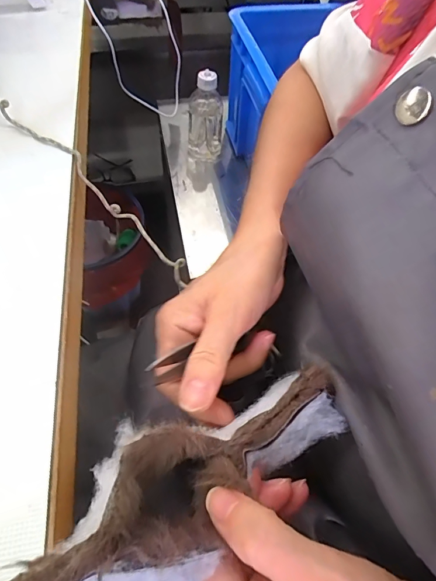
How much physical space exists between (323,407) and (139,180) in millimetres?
882

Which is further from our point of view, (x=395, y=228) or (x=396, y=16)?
(x=396, y=16)

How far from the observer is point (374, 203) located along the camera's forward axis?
0.16 m

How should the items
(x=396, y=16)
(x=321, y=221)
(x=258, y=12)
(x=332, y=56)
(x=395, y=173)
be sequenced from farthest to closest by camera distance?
(x=258, y=12)
(x=332, y=56)
(x=396, y=16)
(x=321, y=221)
(x=395, y=173)

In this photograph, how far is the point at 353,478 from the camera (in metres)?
0.21

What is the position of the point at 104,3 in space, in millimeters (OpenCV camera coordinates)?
(-169, -428, 556)

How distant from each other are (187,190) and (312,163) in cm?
48.3

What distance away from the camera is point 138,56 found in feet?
4.40

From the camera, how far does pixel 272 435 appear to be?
188 mm

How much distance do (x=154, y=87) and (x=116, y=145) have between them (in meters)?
0.54

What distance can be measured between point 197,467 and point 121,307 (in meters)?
0.89

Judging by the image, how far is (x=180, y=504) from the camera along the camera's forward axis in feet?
0.57

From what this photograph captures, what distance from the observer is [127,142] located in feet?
3.63

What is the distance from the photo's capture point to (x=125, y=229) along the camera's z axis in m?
0.95

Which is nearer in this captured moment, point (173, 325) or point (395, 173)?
point (395, 173)

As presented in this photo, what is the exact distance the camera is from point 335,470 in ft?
0.73

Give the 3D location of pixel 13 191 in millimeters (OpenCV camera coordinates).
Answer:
(-149, -73, 279)

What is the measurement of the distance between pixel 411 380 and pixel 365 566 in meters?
0.07

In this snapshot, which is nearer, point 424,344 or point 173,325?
point 424,344

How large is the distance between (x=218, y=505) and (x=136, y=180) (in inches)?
35.66

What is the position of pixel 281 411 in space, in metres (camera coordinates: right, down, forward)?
(0.031, 0.059, 0.195)

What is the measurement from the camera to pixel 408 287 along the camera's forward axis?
14.5 centimetres

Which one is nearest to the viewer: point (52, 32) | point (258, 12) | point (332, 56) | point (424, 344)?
point (424, 344)
